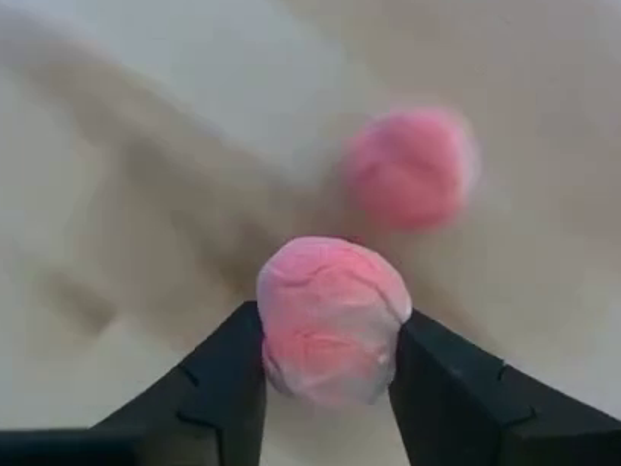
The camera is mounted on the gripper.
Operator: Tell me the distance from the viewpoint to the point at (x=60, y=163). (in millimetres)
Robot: roughly 127 millimeters
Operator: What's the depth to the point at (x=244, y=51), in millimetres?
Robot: roughly 119 millimeters
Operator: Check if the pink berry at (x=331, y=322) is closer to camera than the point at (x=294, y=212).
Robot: yes
